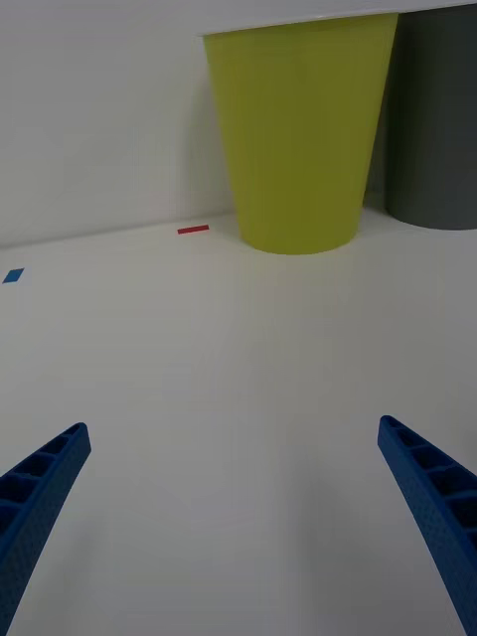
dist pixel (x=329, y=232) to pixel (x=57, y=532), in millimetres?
390

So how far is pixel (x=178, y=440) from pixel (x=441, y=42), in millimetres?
454

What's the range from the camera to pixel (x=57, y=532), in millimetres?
204

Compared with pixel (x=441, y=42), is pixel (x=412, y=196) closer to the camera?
no

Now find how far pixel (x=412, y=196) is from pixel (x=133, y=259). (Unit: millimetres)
366

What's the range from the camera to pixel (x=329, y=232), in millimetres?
458

